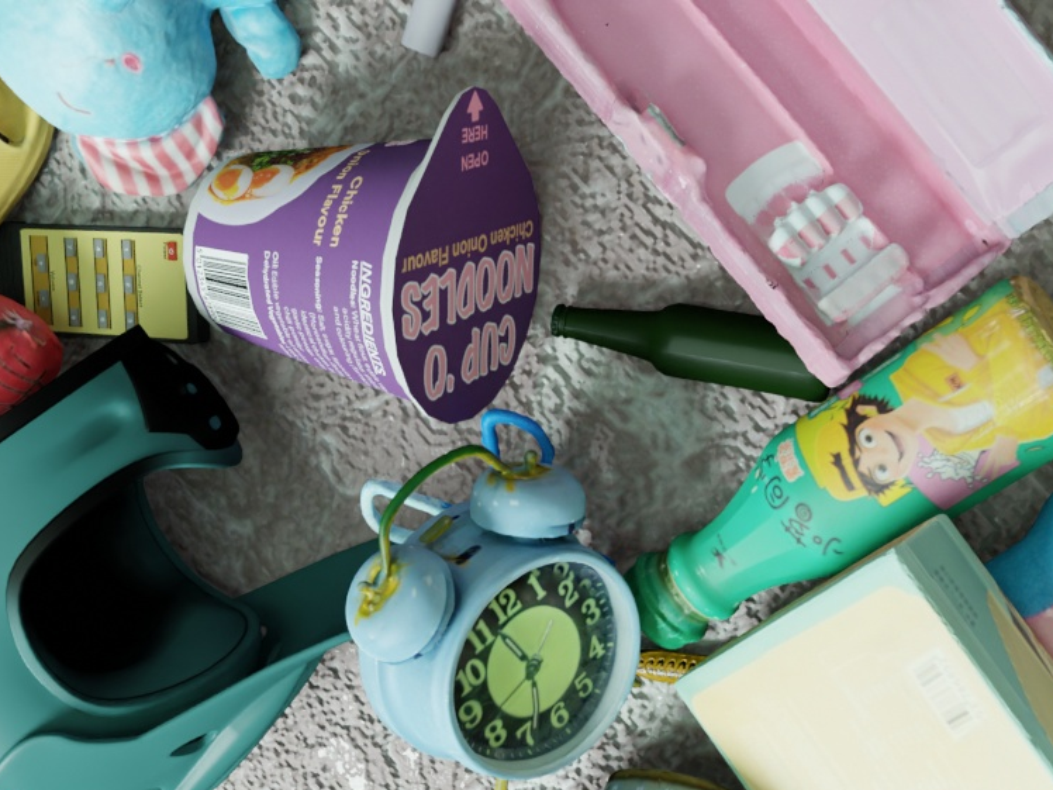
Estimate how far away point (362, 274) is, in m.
0.499
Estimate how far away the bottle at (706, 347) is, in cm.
55.6
